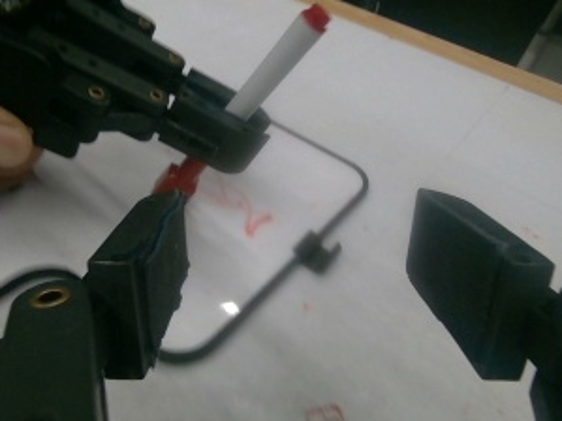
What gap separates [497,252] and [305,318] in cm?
11.5

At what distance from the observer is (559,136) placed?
319 mm

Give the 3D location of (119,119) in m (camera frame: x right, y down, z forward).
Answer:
(-0.057, -0.032, 0.142)

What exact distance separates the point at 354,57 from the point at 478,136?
134 mm

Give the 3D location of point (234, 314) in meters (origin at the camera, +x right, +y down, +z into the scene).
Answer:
(-0.020, 0.044, 0.172)

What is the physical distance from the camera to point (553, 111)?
0.345 metres

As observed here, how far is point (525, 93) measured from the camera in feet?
1.189

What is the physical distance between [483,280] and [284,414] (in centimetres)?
10.2

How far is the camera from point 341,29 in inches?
16.37

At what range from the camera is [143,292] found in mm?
73

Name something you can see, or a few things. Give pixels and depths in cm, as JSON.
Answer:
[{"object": "white marker", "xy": [273, 64], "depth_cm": 14.6}, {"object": "red scribble", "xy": [250, 226], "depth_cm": 20.7}]

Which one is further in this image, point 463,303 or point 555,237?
point 555,237

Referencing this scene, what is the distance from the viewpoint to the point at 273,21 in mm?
409

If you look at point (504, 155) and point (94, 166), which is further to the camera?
point (504, 155)

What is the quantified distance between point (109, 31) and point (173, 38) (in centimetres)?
22.1

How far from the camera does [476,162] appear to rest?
0.280m

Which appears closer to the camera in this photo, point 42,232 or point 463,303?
point 463,303

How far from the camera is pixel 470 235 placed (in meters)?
0.083
